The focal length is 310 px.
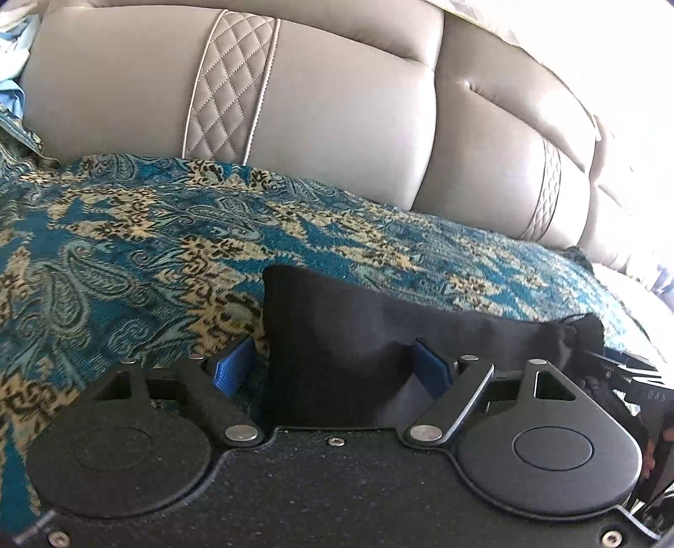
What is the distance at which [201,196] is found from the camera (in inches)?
11.38

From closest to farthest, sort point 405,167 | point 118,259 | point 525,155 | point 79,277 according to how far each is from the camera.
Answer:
point 79,277 < point 118,259 < point 405,167 < point 525,155

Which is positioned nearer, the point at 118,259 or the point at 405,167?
the point at 118,259

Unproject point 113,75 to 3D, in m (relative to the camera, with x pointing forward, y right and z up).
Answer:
(0.259, -0.274, 0.236)

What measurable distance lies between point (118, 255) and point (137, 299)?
0.154 feet

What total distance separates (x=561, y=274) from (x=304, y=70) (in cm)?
50.8

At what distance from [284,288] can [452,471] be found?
0.119 meters

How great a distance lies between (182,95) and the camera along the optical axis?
0.985ft

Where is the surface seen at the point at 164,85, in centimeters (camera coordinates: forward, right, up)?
(28.8, -20.3, 21.6)

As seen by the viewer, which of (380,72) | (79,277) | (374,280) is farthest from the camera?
(380,72)

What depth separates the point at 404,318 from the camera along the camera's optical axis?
164 mm

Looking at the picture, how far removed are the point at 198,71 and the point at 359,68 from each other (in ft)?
0.706

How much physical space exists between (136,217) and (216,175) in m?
0.145

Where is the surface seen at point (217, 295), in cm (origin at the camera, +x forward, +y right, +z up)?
(18.4, -7.2, -1.8)

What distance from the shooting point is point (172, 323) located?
0.156 meters

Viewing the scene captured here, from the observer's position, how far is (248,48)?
306 millimetres

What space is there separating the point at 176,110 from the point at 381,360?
0.352 m

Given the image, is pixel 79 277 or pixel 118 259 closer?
pixel 79 277

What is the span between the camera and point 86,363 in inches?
4.51

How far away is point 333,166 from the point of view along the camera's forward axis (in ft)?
1.358

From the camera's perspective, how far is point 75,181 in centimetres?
25.4

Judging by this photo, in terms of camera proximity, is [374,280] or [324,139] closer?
[374,280]

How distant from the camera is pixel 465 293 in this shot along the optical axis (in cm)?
27.2
